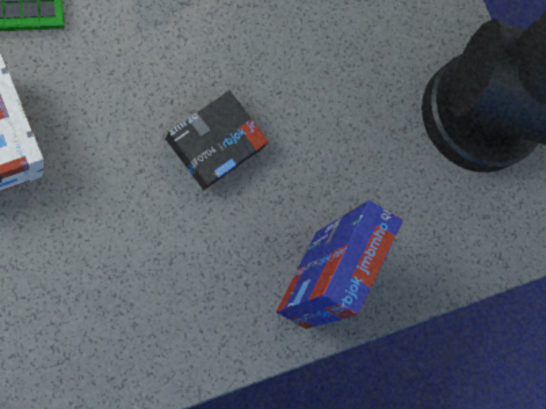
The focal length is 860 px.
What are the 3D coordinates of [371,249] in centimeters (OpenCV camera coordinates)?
(9.2, 4.2, 81.4)

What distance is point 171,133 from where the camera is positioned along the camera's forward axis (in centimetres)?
93.0

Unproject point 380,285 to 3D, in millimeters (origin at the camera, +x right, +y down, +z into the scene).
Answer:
(120, 91, 986)

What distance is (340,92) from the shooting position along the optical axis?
102.6cm

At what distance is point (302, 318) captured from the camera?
0.91m

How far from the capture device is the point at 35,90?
931mm

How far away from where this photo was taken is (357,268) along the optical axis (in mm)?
806

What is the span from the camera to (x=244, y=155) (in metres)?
0.95

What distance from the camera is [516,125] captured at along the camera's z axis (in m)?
0.94

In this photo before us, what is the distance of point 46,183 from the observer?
91.2 cm

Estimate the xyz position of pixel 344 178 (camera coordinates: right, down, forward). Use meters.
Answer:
(0.082, -0.030, 1.003)

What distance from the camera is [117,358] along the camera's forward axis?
2.924 feet
